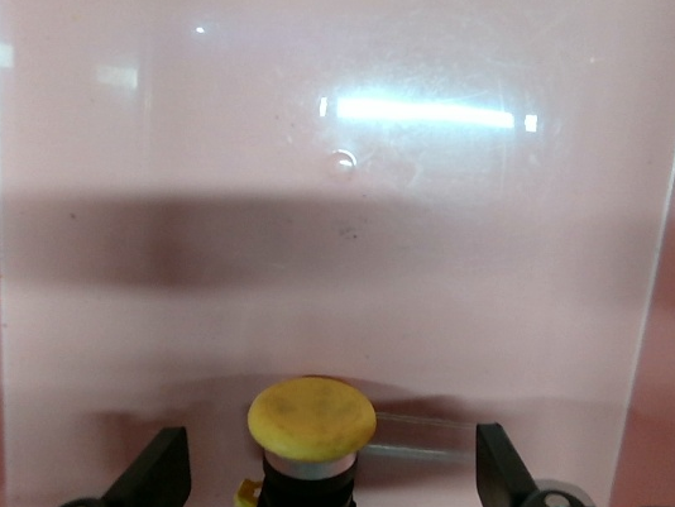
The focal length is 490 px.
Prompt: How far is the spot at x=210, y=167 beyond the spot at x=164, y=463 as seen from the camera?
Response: Roughly 2.8 cm farther from the camera.

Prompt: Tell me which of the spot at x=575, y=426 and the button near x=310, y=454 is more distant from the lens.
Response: The spot at x=575, y=426.

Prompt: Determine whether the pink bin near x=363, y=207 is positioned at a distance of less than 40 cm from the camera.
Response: yes

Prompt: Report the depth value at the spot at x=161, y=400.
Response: Approximately 17.9 cm.

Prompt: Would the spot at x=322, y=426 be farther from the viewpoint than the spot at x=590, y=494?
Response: no

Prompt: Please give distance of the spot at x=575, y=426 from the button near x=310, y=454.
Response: Approximately 10.2 cm.

